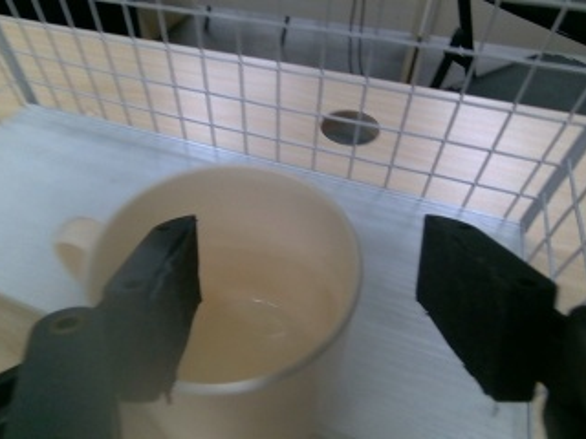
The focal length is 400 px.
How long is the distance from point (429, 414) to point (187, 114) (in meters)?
0.29

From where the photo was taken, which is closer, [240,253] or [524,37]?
[240,253]

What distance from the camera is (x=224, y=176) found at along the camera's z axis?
14.6 centimetres

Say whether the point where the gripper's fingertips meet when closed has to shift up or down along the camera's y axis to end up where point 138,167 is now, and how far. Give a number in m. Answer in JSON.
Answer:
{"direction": "up", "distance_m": 0.046}

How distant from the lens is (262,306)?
195mm

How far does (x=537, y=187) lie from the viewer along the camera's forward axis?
29.4cm

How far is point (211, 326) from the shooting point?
0.19 m

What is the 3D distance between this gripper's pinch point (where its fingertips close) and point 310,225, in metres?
0.04

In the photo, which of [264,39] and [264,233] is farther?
[264,39]

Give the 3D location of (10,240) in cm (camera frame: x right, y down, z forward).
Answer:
(-17.2, 1.3, 23.2)

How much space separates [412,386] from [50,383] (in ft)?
0.55

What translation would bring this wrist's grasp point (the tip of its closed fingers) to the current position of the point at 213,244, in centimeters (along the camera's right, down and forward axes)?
(-3.7, 0.2, 5.6)

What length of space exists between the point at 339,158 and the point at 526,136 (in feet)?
0.53

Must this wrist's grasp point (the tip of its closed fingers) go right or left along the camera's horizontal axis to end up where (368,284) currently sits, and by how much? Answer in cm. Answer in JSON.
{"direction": "right", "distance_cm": 3.8}

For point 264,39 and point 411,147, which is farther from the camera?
point 264,39

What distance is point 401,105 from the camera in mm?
366

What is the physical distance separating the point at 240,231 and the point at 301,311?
0.05 m

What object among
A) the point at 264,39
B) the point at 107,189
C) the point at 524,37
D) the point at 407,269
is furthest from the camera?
the point at 264,39

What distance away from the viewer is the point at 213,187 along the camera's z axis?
5.83 inches

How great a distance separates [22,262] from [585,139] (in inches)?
12.12

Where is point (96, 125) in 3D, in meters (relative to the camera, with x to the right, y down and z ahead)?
(-0.159, -0.076, 0.313)

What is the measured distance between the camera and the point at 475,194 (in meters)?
0.28

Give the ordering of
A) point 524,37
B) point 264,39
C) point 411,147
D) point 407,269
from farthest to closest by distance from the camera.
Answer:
point 264,39 → point 524,37 → point 411,147 → point 407,269

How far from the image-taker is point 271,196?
149 millimetres

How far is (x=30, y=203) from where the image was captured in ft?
0.83

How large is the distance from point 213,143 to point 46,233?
0.13 metres

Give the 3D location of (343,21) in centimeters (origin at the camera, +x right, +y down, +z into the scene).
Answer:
(22.4, -89.1, 179.0)
